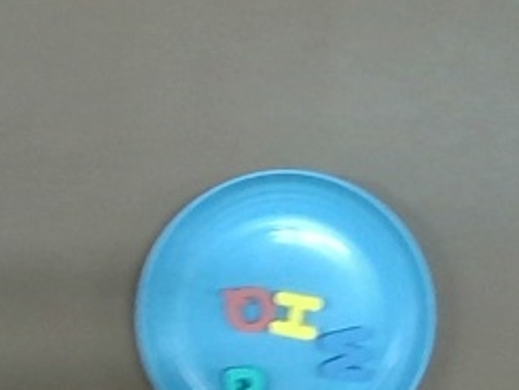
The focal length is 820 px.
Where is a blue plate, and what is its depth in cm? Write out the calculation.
Pixel: (287, 297)
Edges: (136, 315), (435, 315)
Size in pixels = 435 - 136 = 299 px
Physical size: about 20.0 cm
Depth = focal length * physical size / size in pixels = 820 * 20.0 / 299 = 54.8 cm
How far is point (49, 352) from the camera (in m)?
0.57
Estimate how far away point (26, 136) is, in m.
0.56
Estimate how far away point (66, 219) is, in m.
0.57
